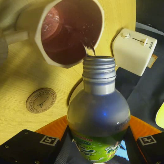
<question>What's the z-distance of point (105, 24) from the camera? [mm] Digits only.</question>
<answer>293</answer>
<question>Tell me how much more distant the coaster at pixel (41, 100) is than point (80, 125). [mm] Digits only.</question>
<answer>181</answer>
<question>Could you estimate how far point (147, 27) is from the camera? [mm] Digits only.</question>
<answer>750</answer>
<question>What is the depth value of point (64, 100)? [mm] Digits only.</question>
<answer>370</answer>
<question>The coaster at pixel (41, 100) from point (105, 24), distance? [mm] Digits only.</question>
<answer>349</answer>
